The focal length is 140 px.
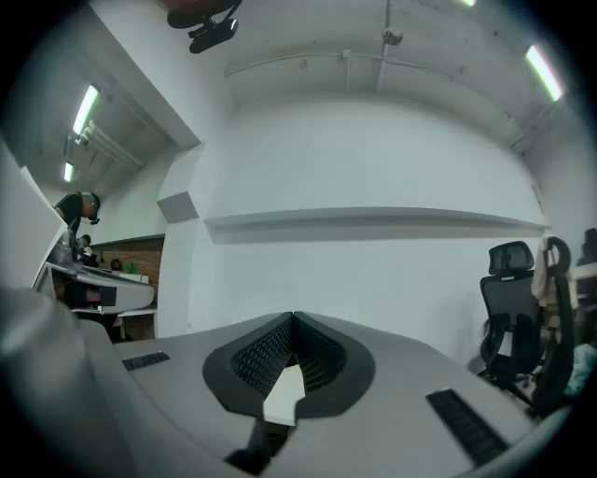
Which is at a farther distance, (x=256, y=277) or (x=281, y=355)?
(x=256, y=277)

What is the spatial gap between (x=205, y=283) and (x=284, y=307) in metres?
0.562

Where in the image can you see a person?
[79,214]

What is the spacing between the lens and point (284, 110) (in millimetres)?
945

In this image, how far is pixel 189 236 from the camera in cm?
78.5

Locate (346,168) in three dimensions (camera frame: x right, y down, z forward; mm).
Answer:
(266, -403, 724)

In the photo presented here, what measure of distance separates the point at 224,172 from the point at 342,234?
2.988 ft

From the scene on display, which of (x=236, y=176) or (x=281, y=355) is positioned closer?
(x=281, y=355)

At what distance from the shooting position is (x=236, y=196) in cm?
80.7

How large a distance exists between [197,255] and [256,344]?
3.137 ft

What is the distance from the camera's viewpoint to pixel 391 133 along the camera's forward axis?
73.8cm

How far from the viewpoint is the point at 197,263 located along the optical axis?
0.778 metres

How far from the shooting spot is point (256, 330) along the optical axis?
0.073 meters

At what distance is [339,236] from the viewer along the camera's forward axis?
0.817 metres

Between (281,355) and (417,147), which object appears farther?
(417,147)

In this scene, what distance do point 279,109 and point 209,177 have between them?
834mm

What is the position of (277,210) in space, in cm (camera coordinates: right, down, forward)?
(-11.7, -15.8, 74.3)

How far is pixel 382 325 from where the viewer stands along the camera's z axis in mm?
653
